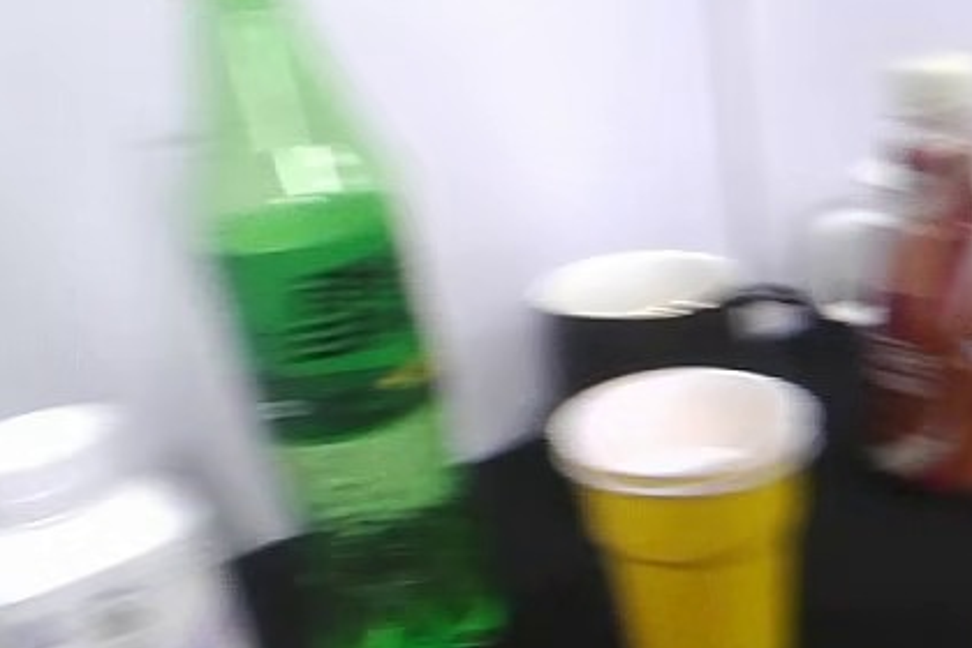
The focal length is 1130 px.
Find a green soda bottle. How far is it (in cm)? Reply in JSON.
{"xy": [295, 197], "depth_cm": 30.4}
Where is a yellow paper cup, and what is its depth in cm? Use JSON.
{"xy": [723, 528], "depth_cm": 31.7}
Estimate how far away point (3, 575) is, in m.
0.27
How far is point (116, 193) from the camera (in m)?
0.40
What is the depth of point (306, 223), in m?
0.30
